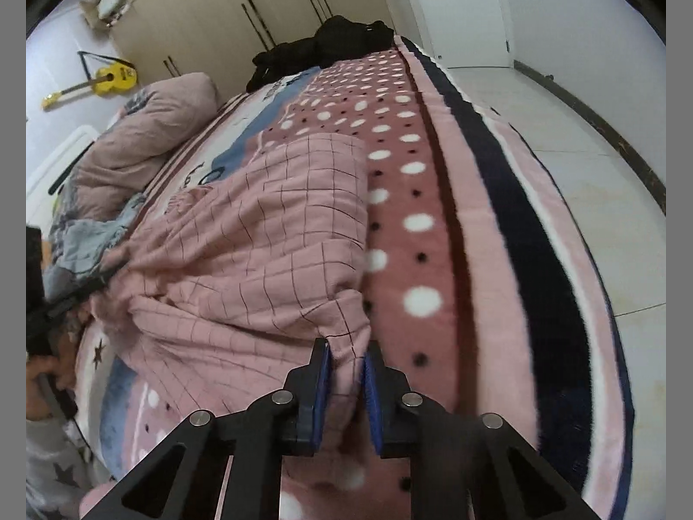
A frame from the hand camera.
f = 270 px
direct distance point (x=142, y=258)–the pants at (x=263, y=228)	13.4 centimeters
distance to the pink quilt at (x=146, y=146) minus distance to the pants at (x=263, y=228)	49.8 centimeters
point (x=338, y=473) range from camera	9.3 centimeters
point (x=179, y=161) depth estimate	63.6 centimeters
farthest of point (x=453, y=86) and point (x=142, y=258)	point (x=453, y=86)
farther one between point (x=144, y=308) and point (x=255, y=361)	point (x=144, y=308)
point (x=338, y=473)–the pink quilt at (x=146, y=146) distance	101.9 centimeters
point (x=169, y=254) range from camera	18.2 centimeters
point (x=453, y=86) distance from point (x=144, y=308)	49.7 centimeters
